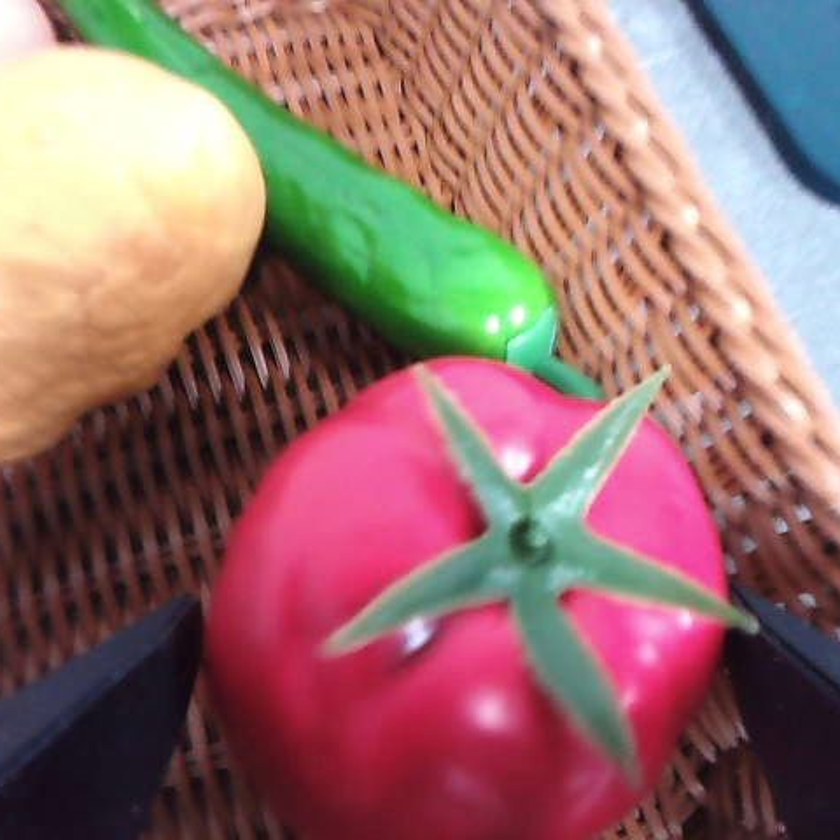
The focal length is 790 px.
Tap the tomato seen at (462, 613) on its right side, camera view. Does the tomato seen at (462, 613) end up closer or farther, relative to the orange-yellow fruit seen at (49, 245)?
closer

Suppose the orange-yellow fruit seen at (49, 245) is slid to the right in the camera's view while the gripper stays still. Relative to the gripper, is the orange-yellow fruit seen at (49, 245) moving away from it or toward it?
toward it

